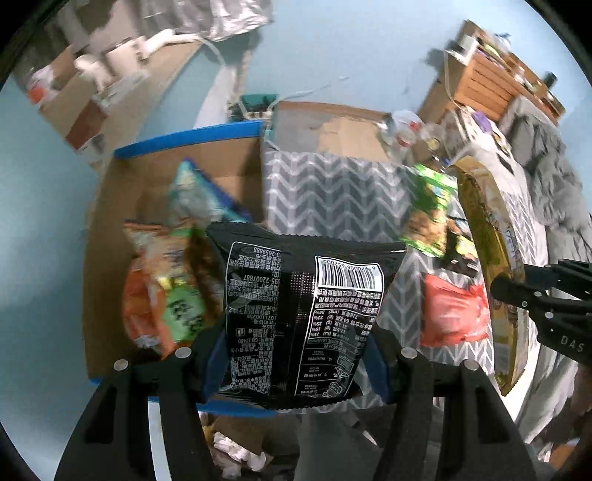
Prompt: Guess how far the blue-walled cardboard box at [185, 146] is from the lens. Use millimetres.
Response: 246 mm

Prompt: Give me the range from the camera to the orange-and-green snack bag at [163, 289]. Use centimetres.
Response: 19.0 cm

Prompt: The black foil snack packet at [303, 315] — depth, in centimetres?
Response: 8.7 cm

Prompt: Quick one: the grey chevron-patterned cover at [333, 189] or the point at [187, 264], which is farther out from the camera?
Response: the grey chevron-patterned cover at [333, 189]

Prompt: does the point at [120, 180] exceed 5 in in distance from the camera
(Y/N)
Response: Y

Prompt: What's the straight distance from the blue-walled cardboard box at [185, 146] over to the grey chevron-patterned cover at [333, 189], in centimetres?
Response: 22.1 cm

